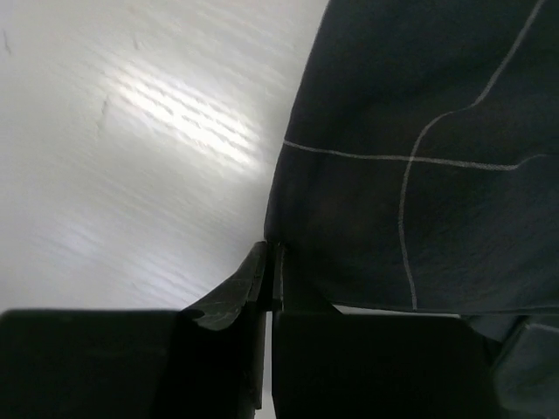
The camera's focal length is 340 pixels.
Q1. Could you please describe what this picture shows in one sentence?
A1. A black gripper is at the edge of a dark cloth with thin pale lines, which lies on a shiny, light-coloured surface.

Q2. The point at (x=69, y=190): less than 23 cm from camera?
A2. yep

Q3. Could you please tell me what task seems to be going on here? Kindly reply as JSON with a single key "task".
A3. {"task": "handling or folding a piece of fabric"}

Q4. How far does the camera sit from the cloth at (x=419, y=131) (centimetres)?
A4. 12.4 cm

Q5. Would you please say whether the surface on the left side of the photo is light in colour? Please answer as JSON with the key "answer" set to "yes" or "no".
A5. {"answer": "yes"}

